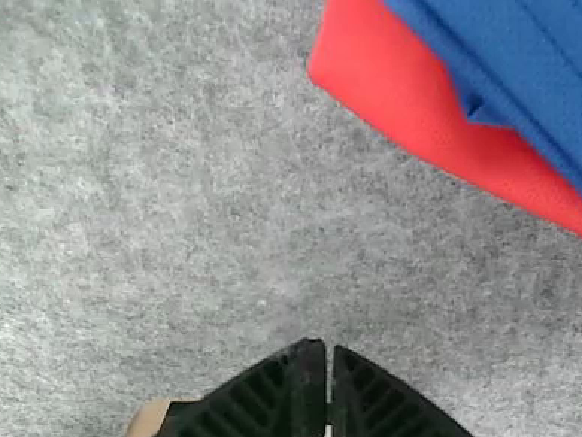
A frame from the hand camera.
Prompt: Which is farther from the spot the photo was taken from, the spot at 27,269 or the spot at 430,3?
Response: I think the spot at 27,269.

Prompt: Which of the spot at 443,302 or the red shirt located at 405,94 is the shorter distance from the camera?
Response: The red shirt located at 405,94, by the look of it.

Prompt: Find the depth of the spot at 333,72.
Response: 5.7 in, roughly.

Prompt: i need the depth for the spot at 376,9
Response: Close to 5.3 in.

